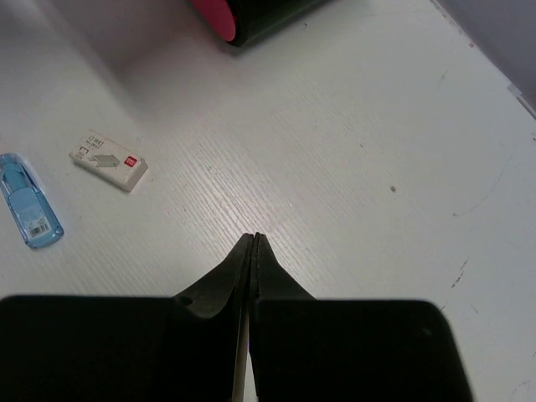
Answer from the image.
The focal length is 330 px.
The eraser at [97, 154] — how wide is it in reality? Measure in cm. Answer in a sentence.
A gripper closing on the eraser at [97, 154] needs an opening of about 3.1 cm.
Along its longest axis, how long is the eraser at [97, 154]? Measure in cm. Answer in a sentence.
Measured along its longest side, the eraser at [97, 154] is about 5.7 cm.
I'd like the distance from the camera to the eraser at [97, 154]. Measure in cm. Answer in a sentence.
Looking through the camera, the eraser at [97, 154] is about 27.8 cm away.
